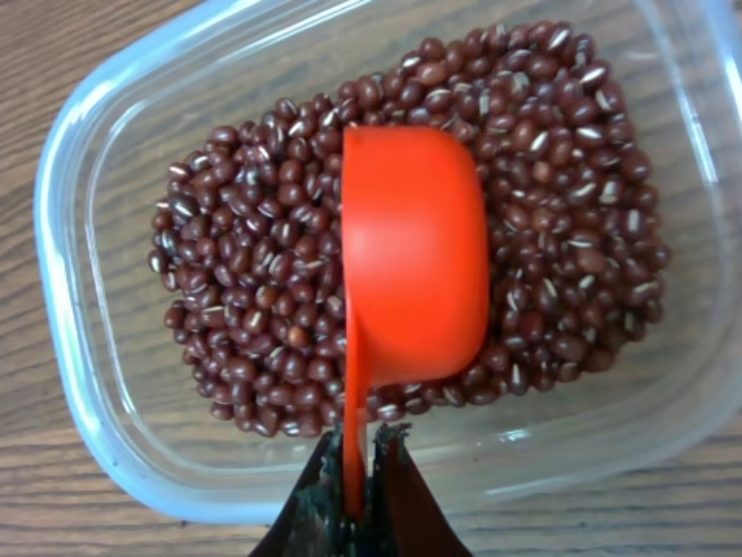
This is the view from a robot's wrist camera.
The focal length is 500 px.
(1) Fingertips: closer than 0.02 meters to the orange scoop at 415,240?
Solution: Nope
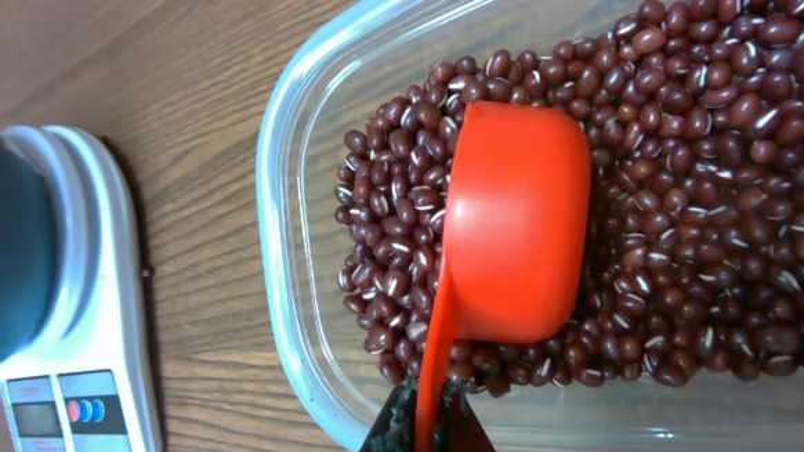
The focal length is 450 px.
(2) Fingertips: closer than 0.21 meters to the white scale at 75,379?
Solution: Nope
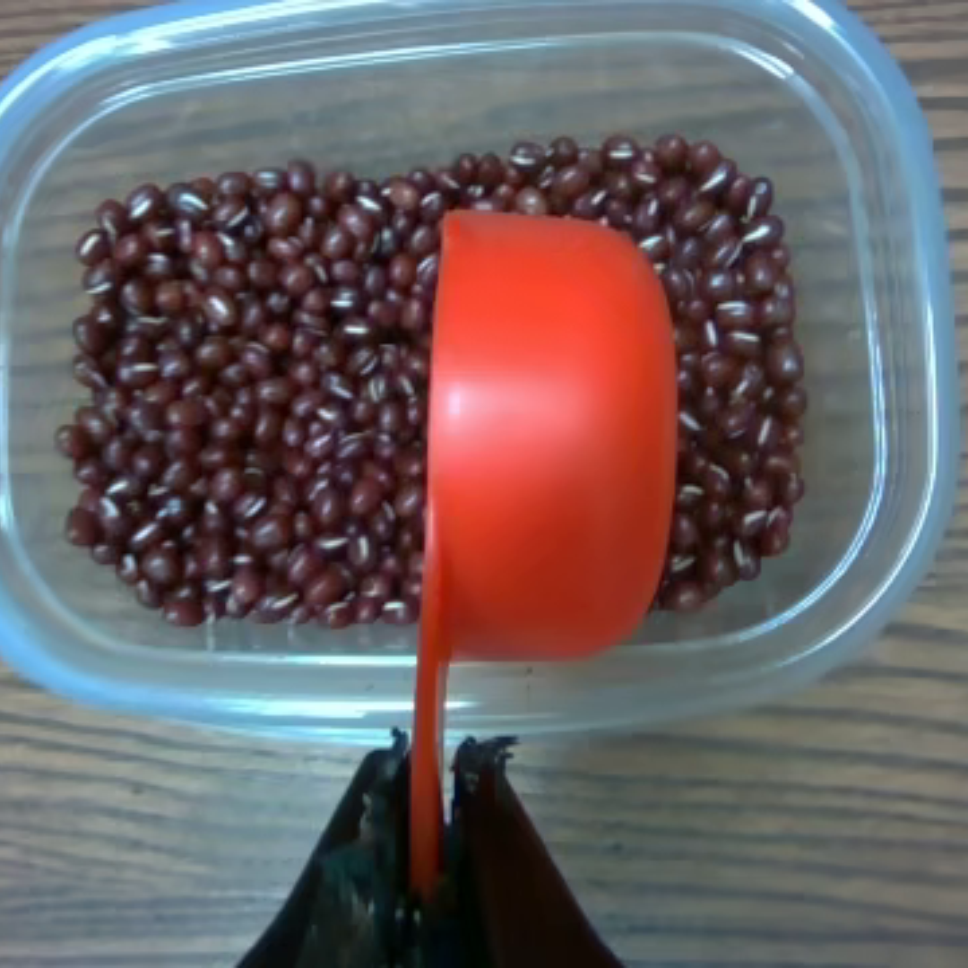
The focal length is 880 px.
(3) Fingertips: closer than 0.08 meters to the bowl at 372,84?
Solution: Nope
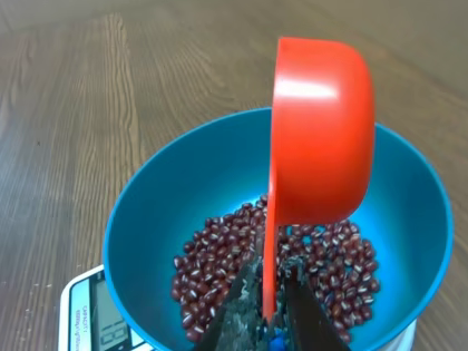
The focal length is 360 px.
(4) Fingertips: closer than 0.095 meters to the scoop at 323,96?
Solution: Yep
